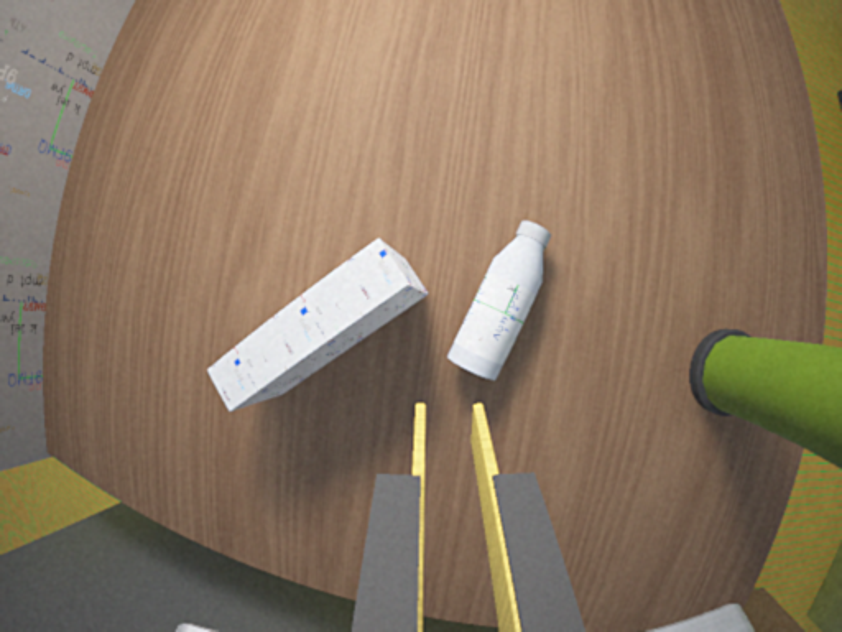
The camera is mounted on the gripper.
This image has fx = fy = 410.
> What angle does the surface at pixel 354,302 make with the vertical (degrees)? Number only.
90
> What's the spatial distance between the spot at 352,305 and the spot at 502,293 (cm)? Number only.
12.5
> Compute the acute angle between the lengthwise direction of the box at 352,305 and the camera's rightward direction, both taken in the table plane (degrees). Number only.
34
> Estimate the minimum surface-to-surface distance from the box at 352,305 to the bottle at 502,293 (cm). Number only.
4.4
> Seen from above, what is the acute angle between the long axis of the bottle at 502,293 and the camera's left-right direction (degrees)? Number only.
64
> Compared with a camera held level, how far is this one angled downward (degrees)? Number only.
81
